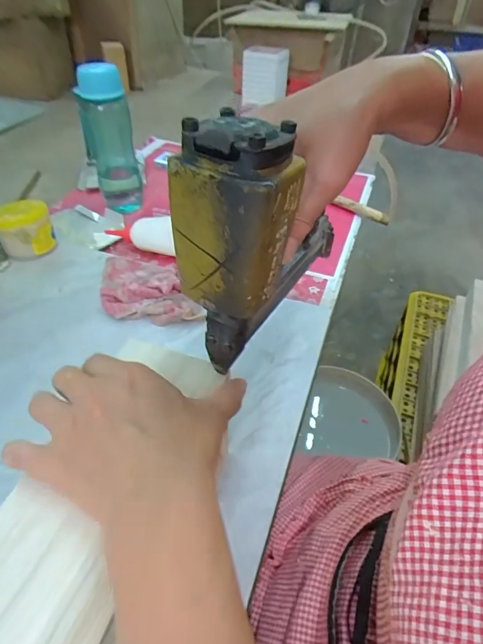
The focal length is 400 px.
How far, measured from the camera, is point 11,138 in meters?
0.940

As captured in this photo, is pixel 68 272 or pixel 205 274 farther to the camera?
pixel 68 272

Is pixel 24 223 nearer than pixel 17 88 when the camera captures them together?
Yes

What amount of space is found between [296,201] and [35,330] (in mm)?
407

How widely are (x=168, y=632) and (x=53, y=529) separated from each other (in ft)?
0.334

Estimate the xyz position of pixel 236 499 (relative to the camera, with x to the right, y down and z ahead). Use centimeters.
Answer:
(-0.5, 16.2, 36.6)

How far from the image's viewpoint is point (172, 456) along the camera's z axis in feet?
0.643

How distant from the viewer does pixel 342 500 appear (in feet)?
1.407

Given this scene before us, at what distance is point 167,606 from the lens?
0.511 ft

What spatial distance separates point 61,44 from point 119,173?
86.5 centimetres

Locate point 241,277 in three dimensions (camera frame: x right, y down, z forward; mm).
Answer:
(0, -24, 219)

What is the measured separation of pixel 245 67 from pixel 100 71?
684mm

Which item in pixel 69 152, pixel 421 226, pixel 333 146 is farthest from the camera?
pixel 421 226

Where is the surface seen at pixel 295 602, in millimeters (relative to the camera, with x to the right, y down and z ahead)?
(46, 239, 342)

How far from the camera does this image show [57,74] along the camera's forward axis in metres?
1.317

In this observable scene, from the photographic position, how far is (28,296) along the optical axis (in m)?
0.548

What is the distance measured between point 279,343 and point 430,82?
1.014 ft

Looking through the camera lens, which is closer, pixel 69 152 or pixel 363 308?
pixel 69 152

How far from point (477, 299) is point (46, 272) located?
77.3 centimetres

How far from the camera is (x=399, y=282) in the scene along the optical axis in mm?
1795

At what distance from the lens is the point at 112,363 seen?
26.6 cm

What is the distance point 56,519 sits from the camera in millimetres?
222

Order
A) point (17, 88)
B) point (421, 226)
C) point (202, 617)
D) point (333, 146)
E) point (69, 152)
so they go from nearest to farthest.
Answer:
point (202, 617), point (333, 146), point (69, 152), point (17, 88), point (421, 226)
